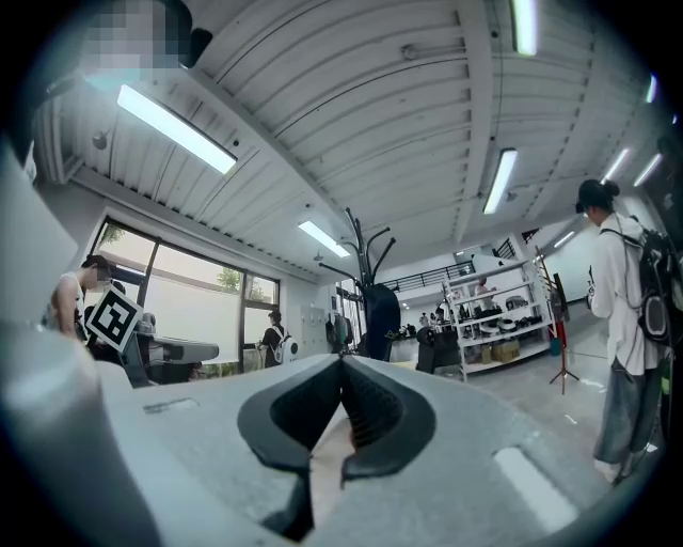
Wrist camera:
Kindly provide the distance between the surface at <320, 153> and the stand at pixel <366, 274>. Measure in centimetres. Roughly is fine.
146 cm
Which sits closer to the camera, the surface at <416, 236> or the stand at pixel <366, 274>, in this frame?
the stand at pixel <366, 274>
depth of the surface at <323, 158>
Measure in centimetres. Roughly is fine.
144 cm
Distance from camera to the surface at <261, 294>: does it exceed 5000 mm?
no
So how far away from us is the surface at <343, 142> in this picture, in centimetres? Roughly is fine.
129 cm
